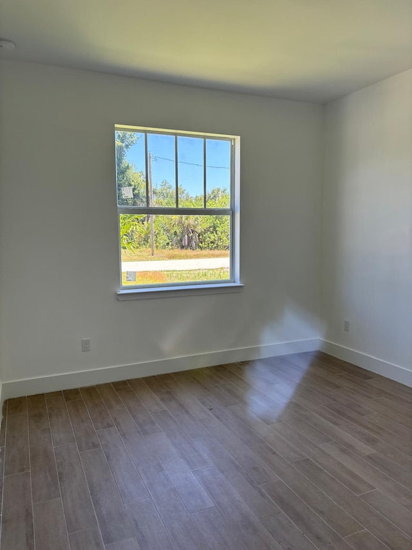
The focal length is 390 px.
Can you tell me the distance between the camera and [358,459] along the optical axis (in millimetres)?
2330

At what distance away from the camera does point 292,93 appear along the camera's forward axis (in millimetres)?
3848

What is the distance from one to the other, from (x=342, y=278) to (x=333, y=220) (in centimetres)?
63

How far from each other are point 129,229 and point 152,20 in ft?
5.52

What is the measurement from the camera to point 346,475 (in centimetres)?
218

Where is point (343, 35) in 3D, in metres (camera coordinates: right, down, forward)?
(0.93, -1.61, 2.65)

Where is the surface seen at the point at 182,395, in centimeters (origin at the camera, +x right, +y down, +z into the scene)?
(-19, 99, 324)

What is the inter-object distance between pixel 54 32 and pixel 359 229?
3060mm

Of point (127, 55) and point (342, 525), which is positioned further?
point (127, 55)

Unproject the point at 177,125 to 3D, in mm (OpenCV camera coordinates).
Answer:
(-257, -1370, 3600)

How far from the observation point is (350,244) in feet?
13.1

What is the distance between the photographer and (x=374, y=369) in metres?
3.76

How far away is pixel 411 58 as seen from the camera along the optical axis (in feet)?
9.99

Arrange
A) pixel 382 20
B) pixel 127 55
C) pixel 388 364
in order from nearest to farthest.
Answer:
pixel 382 20
pixel 127 55
pixel 388 364

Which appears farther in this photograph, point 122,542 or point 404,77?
point 404,77

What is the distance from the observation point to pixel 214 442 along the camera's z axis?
99.3 inches

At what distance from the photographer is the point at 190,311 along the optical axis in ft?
12.5

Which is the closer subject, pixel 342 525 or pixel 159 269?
pixel 342 525

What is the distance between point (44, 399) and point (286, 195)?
9.84 ft

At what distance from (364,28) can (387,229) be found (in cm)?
170

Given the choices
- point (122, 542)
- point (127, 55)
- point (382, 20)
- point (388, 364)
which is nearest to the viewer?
point (122, 542)

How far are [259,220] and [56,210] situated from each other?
6.41 feet

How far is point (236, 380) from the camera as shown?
11.7 ft
